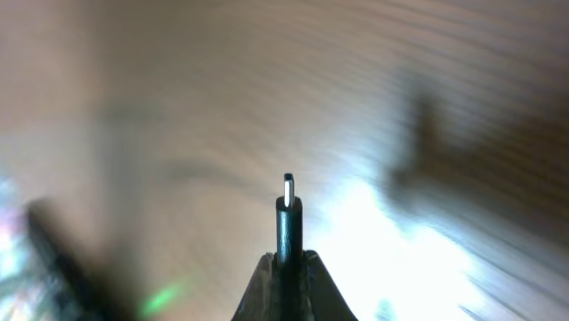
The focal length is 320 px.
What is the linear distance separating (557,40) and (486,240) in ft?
0.209

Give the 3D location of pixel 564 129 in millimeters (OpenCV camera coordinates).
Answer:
(80, -9, 92)

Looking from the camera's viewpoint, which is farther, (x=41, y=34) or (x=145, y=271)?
(x=41, y=34)

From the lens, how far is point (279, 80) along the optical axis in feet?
0.503

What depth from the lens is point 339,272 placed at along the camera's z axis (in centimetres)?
14.6

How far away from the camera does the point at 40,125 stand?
0.399m

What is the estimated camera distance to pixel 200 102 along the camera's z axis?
0.193 m

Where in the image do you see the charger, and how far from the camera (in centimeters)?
(287, 218), 8.4 centimeters

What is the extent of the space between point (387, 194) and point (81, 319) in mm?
292

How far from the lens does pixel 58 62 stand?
0.333m

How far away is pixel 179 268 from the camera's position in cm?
23.3

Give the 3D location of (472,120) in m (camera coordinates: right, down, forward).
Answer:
(0.062, -0.013, 0.106)

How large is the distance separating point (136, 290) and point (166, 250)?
0.255 ft

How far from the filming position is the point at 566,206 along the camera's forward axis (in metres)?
0.094

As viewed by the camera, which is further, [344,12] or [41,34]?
[41,34]

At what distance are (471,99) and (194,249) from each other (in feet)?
0.607

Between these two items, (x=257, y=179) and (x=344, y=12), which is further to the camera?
(x=257, y=179)

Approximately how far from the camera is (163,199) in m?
0.235
